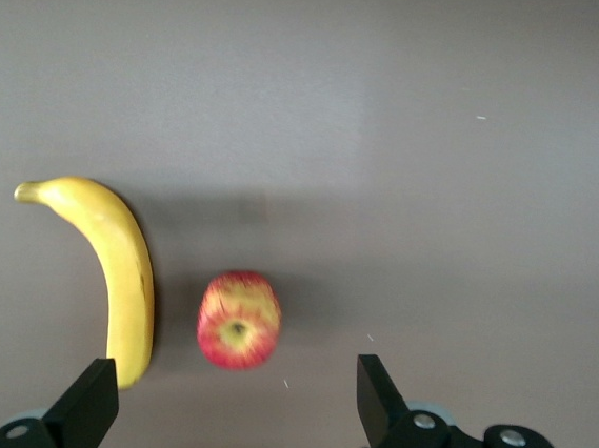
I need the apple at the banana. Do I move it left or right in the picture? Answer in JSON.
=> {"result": "left"}
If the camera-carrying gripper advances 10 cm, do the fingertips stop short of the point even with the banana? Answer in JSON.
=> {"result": true}
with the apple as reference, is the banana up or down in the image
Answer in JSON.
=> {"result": "up"}
